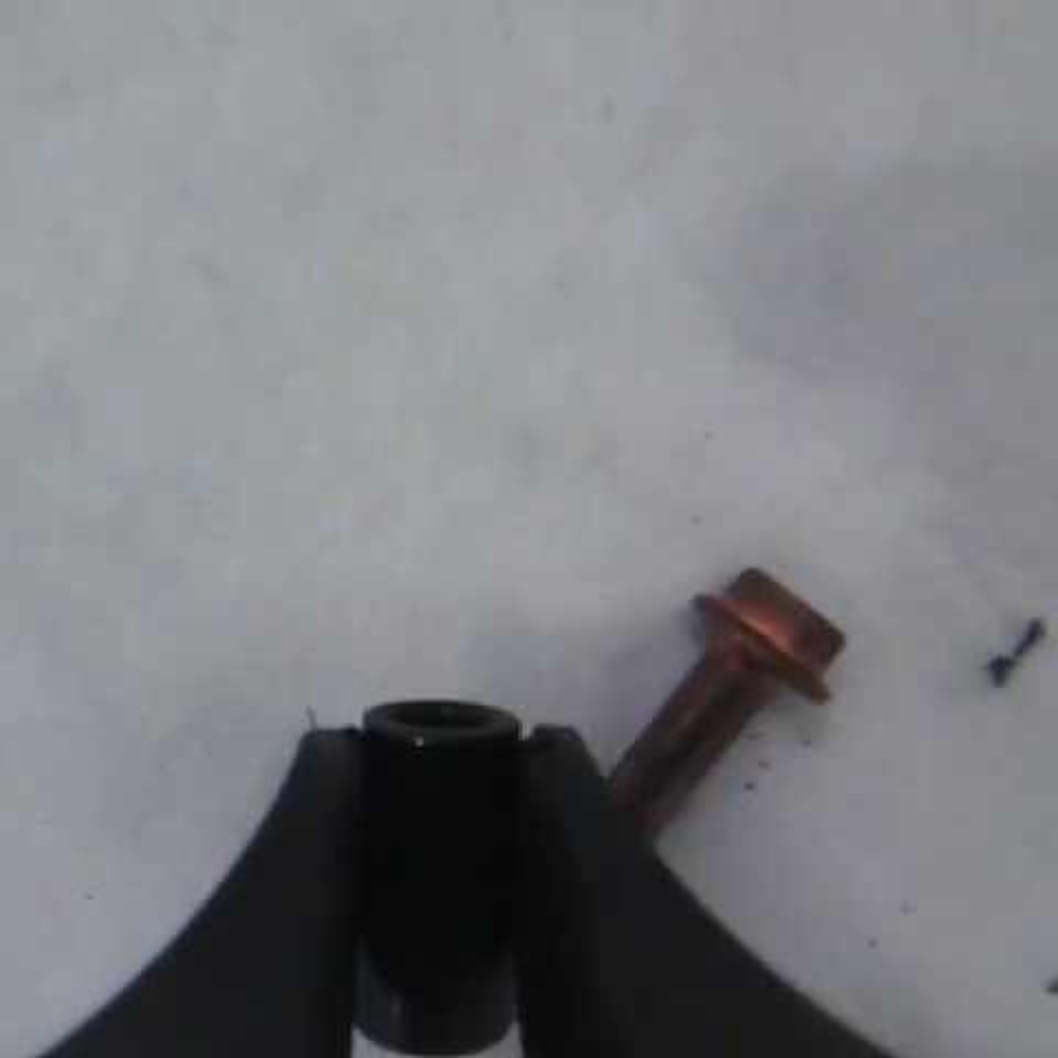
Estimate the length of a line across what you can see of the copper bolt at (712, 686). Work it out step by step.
True size ≈ 3.5 cm
Edges: (618, 762), (812, 607)
Size in the image = √((812 − 618)² + (762 − 607)²) = 248 px
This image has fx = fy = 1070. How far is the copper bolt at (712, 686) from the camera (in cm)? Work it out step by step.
Distance from the camera = focal length × true size ÷ size in the image = 1070 × 3.5 ÷ 248 = 15.1 cm
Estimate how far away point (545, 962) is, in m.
0.079
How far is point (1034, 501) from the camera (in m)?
0.155
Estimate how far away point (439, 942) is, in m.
0.101
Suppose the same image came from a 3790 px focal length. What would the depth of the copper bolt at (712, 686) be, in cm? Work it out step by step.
Distance from the camera = focal length × true size ÷ size in the image = 3790 × 3.5 ÷ 248 = 53.5 cm
